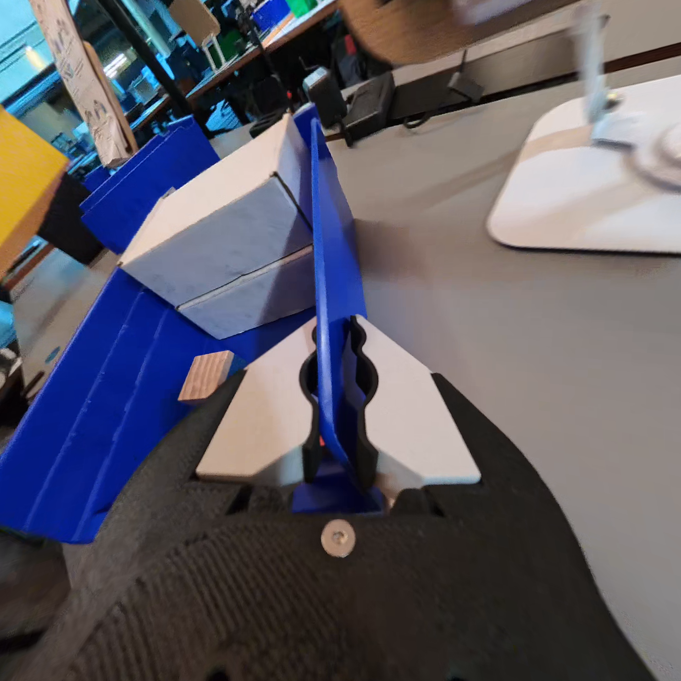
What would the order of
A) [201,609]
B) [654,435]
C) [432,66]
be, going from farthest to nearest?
[432,66] → [654,435] → [201,609]

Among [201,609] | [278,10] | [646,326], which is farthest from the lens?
[278,10]

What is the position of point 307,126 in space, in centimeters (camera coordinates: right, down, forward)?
(-2.8, -18.4, 24.6)

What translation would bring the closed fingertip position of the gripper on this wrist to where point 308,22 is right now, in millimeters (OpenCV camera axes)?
(-156, -1545, 1247)

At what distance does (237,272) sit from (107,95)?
0.893 meters

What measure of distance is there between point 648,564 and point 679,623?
1.6 cm

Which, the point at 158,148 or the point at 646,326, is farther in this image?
the point at 158,148

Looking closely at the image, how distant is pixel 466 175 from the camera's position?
10.39 inches

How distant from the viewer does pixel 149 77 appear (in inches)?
170.86

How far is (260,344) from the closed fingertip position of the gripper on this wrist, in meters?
0.139

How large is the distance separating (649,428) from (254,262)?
0.804ft

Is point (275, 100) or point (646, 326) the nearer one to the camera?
point (646, 326)

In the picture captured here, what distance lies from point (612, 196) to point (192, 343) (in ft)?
1.137

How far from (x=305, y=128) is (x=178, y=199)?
12.8cm

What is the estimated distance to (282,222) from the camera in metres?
0.197

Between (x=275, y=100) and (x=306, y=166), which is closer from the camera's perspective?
(x=306, y=166)

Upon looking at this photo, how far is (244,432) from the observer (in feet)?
0.240

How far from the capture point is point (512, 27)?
11.0 centimetres

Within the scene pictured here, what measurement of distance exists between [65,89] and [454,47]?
714.1 cm

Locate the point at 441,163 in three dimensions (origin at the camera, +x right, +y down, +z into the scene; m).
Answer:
(0.102, -0.180, 0.291)

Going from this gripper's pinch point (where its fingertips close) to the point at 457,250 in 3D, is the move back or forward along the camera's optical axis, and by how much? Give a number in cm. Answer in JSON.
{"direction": "forward", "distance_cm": 7.1}

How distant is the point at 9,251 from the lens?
0.321m

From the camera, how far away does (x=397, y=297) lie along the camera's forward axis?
22.7cm

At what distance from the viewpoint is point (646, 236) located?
0.530ft

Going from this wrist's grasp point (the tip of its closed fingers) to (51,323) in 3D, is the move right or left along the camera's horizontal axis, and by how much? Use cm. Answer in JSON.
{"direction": "left", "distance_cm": 63.5}

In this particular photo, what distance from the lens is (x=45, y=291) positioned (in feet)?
2.723

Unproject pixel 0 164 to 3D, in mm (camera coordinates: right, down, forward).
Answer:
(-344, -179, 289)
